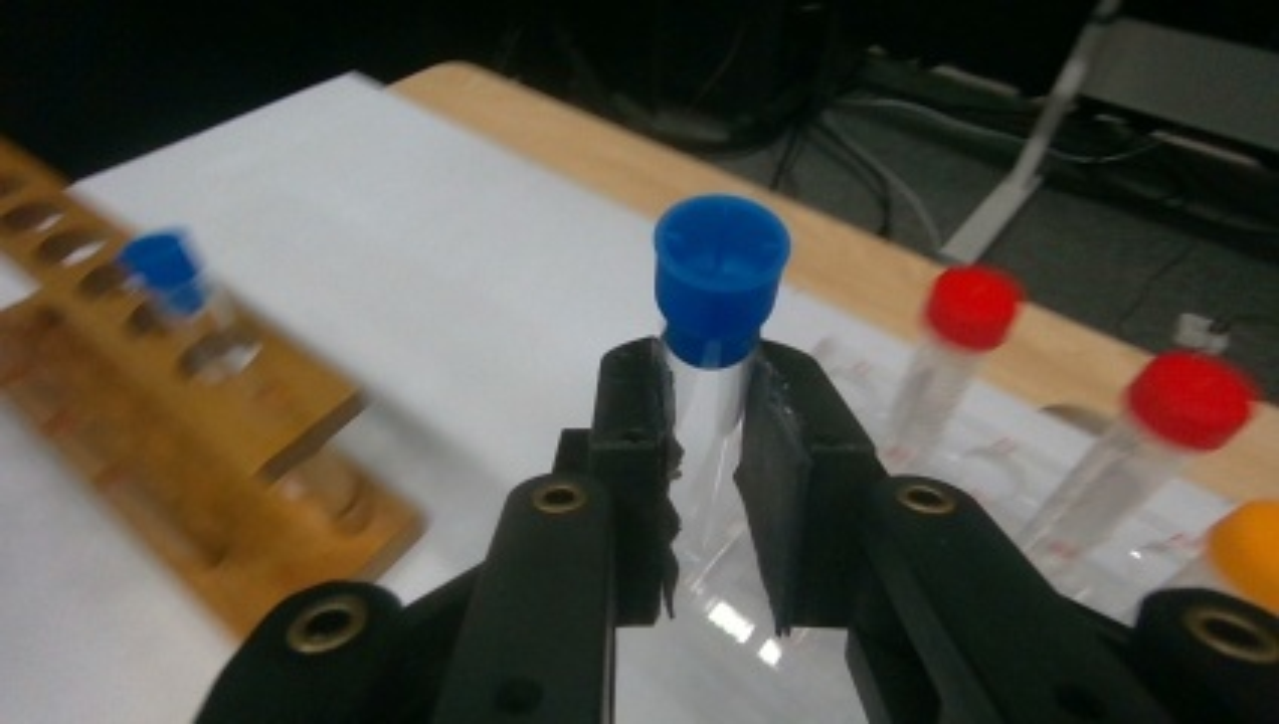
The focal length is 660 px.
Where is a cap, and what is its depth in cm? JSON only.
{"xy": [722, 239], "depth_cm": 7.1}
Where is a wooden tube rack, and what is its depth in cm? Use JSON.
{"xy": [279, 517], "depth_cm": 23.9}
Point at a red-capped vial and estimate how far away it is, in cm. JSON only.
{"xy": [975, 297], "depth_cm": 15.8}
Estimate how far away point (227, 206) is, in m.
0.39
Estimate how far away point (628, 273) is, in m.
0.36
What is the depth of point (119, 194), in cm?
39.9
